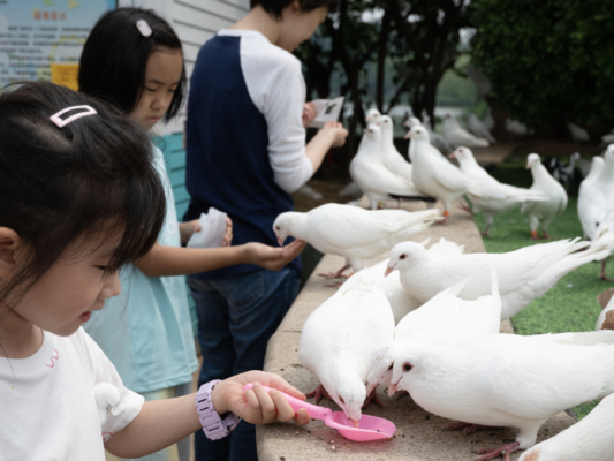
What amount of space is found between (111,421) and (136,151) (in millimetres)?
630

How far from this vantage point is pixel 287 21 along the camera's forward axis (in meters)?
2.38

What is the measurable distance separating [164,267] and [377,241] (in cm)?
110

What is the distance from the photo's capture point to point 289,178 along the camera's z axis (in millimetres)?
2392

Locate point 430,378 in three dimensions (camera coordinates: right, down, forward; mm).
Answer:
(293, 353, 1443)

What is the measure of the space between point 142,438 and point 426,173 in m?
3.35

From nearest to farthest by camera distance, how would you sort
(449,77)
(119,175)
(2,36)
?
(119,175)
(2,36)
(449,77)

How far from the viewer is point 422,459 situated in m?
1.39

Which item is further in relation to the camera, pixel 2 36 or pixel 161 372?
pixel 2 36

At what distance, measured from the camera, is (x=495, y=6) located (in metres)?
6.91

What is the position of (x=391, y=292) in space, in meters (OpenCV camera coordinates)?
(0.31, 0.23, 2.22)

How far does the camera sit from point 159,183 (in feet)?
3.70

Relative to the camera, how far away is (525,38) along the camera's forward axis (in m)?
6.58

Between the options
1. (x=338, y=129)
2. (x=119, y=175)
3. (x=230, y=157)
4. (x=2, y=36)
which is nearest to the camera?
(x=119, y=175)

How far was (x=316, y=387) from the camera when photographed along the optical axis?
5.66ft

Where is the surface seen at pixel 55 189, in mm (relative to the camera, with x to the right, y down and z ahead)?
(-413, -67, 968)

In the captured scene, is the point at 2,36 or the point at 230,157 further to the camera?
the point at 2,36

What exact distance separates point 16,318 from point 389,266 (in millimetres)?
1331

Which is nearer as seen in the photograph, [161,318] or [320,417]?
[320,417]

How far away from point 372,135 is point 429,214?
1.95 meters

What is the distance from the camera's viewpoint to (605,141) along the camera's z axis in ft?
29.2

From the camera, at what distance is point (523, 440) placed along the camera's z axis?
1.44 metres

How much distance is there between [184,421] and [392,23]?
12053 mm
